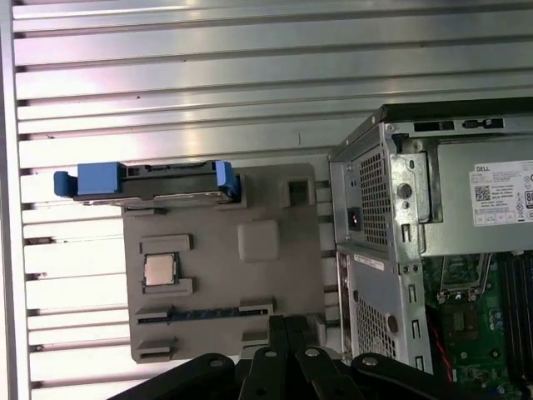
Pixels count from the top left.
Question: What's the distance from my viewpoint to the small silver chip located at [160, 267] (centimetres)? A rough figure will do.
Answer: 36 centimetres

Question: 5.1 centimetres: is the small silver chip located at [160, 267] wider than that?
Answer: No

